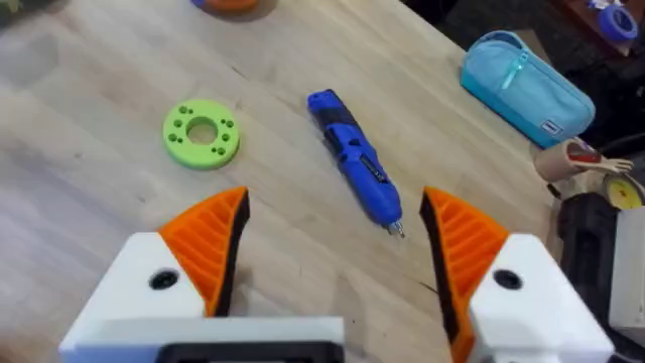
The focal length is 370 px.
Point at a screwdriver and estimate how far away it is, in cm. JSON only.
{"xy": [355, 159], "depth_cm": 47.5}
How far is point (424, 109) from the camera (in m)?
0.593
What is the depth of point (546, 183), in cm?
64.6
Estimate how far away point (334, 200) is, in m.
0.509
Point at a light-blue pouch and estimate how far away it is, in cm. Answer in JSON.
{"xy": [525, 86], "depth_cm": 60.4}
